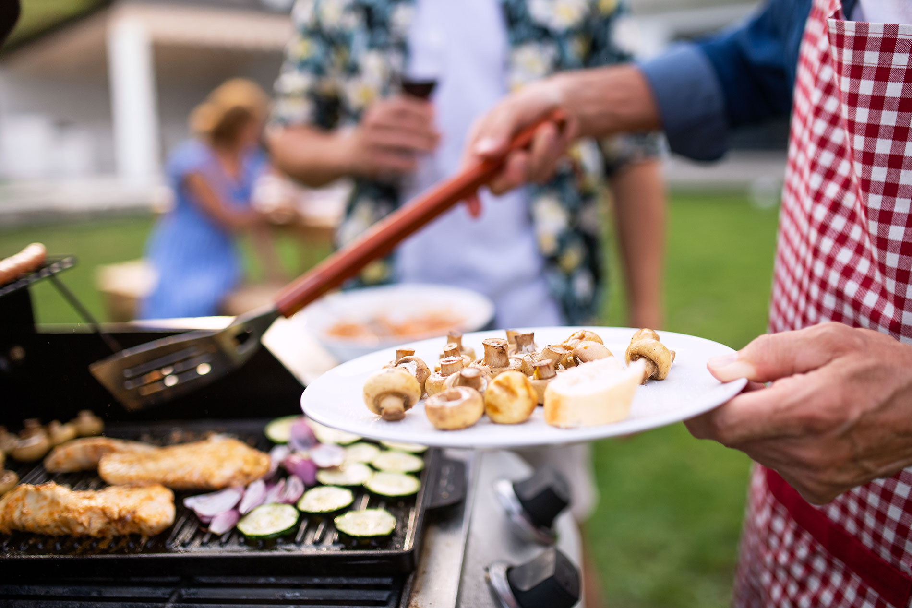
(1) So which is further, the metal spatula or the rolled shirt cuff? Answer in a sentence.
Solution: The rolled shirt cuff lies farther out.
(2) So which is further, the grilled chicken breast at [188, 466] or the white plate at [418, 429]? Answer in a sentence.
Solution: The grilled chicken breast lies farther out.
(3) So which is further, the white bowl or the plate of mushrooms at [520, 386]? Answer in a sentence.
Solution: The white bowl lies farther out.
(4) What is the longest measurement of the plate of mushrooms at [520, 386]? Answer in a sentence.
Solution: It measures roughly 26.1 centimeters.
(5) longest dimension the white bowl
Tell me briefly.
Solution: Somewhere around 21.7 centimeters.
